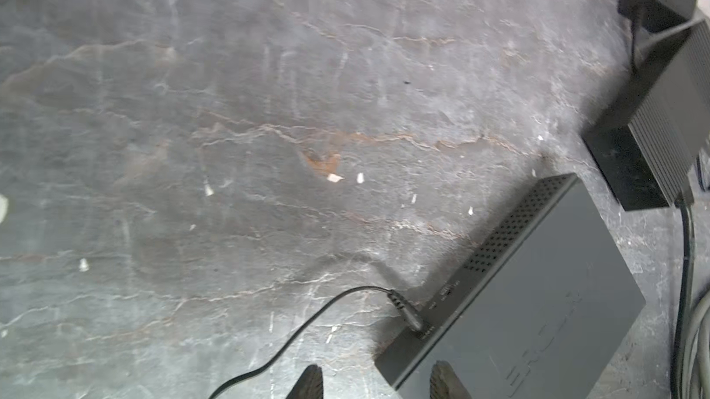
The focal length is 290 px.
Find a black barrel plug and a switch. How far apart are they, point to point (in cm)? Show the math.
Black barrel plug: pixel (405, 314), depth ≈ 14.9 cm
Switch: pixel (524, 331), depth ≈ 16.3 cm
Gap across the image ≈ 6.9 cm
Depth gap = 16.3 − 14.9 = 1.4 cm
Distance = √(gap across the image² + depth gap²) = √(6.9² + 1.4²) = 7.0 cm
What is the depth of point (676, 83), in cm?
21.2
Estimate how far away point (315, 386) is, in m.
0.086
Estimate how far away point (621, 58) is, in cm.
23.7
